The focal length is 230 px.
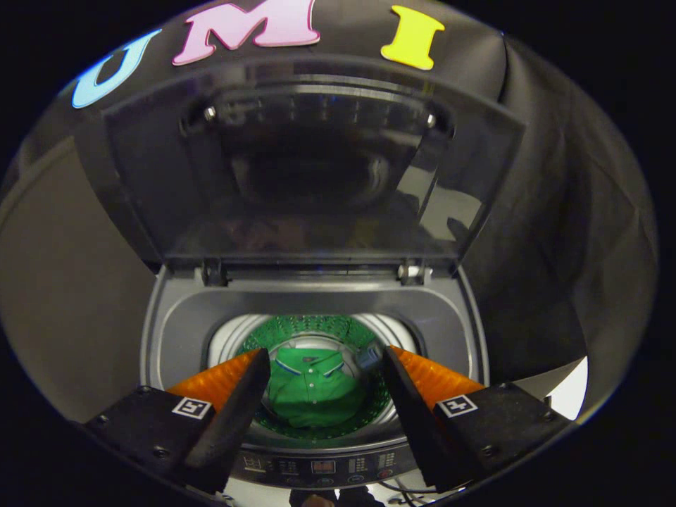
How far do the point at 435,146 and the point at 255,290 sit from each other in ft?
0.778

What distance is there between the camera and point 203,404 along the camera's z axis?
61mm

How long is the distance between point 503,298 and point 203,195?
731 mm

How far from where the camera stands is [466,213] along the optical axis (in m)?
0.227

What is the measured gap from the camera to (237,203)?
18.9cm

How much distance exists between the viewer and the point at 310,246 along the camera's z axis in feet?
0.785

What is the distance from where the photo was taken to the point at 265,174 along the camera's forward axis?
171mm

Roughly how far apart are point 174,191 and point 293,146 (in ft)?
0.401

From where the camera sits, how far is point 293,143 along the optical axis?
15.3cm

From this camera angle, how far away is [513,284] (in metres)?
0.521

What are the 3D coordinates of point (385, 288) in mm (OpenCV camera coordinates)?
(54, 45, 256)

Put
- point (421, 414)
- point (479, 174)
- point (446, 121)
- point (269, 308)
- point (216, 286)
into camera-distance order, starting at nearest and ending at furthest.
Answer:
1. point (421, 414)
2. point (446, 121)
3. point (479, 174)
4. point (216, 286)
5. point (269, 308)

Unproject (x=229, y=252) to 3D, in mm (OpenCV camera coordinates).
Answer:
(-118, -2, 232)

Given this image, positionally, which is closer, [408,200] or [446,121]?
[446,121]

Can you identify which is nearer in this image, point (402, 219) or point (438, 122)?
point (438, 122)

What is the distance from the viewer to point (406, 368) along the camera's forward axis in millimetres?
115

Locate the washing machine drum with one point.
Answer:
(308, 331)

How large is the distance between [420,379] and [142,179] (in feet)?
0.940
